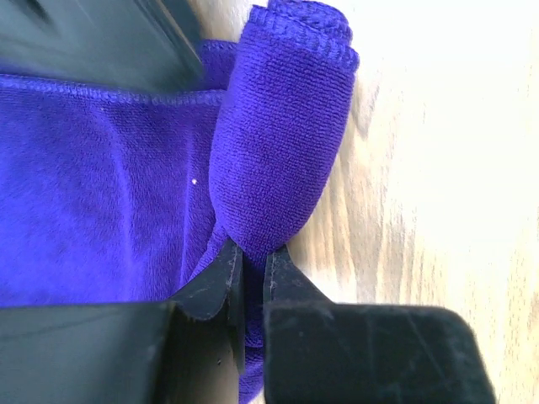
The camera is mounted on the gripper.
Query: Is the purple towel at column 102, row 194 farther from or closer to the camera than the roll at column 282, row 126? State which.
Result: farther
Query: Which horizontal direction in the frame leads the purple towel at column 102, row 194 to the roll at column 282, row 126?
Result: right
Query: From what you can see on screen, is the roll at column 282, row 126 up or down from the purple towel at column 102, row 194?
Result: up
